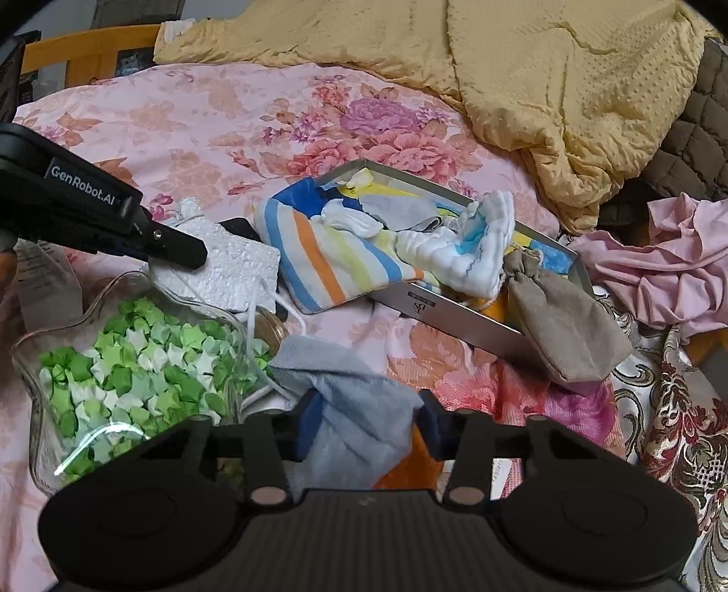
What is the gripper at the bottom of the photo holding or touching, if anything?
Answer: A grey cloth
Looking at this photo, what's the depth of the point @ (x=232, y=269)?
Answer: 19 centimeters
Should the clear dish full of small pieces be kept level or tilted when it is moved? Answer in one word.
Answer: Level
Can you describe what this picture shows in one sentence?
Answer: A black gripper is over a bed with a pink floral cover, where there is a clear dish of small green and white pieces, a shallow box of cloth items, and a yellow blanket behind them.
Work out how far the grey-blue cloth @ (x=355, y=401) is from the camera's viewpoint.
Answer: 13 centimeters
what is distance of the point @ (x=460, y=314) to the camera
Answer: 26 centimeters
